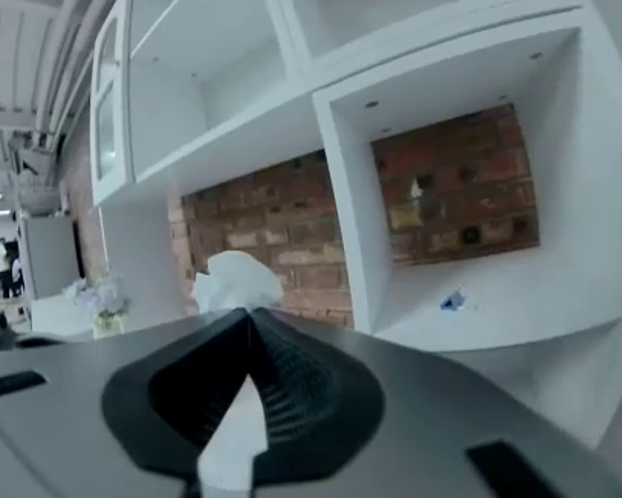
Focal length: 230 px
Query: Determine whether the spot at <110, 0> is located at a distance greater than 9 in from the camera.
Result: yes
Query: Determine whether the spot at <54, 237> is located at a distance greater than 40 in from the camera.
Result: yes
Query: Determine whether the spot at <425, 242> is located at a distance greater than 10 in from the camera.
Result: yes
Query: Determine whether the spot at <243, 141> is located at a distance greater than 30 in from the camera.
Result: no
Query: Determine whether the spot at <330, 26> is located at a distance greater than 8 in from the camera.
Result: yes
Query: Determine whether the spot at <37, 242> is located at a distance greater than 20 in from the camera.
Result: yes
